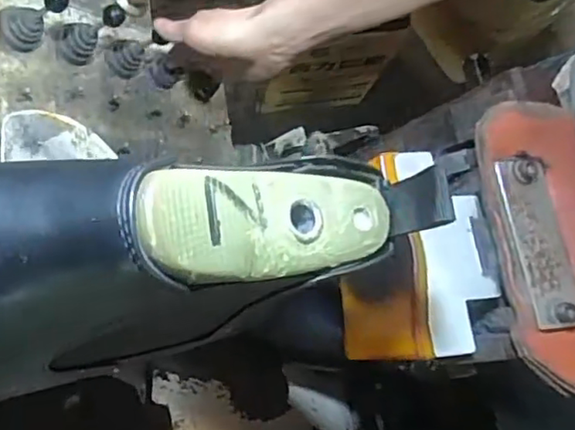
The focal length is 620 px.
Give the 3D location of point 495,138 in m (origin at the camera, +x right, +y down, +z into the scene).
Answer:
(0.107, -0.042, 0.346)

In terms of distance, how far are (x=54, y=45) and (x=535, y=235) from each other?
458 millimetres

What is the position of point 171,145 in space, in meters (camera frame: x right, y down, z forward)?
(-0.130, -0.078, 0.676)

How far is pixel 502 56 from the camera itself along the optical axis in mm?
1462

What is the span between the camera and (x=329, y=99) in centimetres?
150.9

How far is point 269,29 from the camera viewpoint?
0.519 meters

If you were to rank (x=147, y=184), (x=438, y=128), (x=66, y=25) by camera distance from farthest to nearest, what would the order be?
(x=66, y=25)
(x=438, y=128)
(x=147, y=184)

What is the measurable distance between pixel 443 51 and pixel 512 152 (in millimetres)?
1207

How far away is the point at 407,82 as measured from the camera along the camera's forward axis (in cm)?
152.5

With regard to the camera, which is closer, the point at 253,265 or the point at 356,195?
the point at 253,265

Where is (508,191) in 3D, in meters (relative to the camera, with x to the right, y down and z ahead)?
(0.110, -0.014, 0.338)

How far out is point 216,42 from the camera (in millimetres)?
524

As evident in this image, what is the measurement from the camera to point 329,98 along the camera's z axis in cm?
150.8

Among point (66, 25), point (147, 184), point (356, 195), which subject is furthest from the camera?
point (66, 25)

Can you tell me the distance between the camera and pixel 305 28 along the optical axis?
0.517 m

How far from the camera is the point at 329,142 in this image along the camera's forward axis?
0.590 meters

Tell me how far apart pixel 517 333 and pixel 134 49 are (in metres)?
0.467

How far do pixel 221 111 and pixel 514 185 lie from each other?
465mm

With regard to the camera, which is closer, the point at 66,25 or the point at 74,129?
the point at 74,129

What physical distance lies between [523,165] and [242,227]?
0.652ft

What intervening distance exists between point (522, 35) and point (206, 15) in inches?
43.23

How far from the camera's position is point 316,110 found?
4.965 feet

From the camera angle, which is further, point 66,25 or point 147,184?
point 66,25
